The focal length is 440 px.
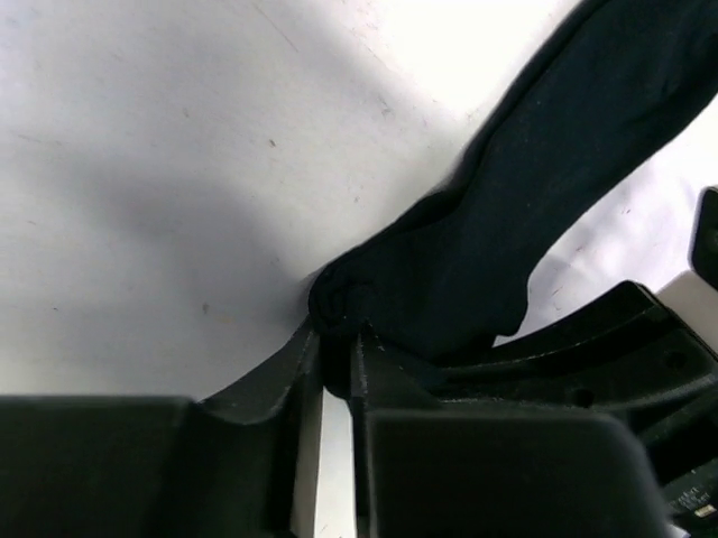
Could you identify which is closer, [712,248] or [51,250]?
[51,250]

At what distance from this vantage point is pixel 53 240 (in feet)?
0.318

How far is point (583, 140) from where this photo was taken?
0.589ft

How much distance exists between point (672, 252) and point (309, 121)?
33.5 cm

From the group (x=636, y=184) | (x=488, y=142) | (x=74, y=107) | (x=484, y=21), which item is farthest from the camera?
(x=636, y=184)

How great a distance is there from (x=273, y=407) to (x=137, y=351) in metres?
0.071

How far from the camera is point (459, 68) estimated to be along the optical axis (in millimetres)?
134

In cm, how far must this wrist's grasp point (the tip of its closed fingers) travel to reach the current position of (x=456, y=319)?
6.2

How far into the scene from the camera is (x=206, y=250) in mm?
119

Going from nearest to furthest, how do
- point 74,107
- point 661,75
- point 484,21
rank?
point 74,107
point 484,21
point 661,75

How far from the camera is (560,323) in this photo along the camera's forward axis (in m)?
0.187

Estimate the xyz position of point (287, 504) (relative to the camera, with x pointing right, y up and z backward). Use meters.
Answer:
(-0.011, -0.035, -0.066)

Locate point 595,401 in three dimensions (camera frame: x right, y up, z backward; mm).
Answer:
(85, -47, -156)

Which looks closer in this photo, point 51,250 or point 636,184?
point 51,250

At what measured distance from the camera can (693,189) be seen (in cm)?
29.1

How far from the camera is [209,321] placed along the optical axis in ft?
0.431

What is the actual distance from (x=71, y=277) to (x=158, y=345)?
0.106 ft

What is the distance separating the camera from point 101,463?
0.101ft

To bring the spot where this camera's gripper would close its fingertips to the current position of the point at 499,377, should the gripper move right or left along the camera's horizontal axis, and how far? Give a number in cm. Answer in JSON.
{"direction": "right", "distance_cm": 6.4}

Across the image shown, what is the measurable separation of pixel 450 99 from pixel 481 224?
52 mm

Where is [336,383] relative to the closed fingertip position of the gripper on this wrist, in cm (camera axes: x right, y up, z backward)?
(-0.2, -2.4, -1.3)

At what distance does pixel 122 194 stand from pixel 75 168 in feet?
0.035

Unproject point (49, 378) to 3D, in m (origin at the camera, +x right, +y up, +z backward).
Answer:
(-0.080, -0.028, -0.113)

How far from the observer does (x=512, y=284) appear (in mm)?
204

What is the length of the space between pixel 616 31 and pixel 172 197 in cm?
16.3

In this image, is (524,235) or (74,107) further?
(524,235)

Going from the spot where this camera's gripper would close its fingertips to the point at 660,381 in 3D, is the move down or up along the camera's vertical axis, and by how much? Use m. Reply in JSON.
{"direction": "down", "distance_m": 0.020}
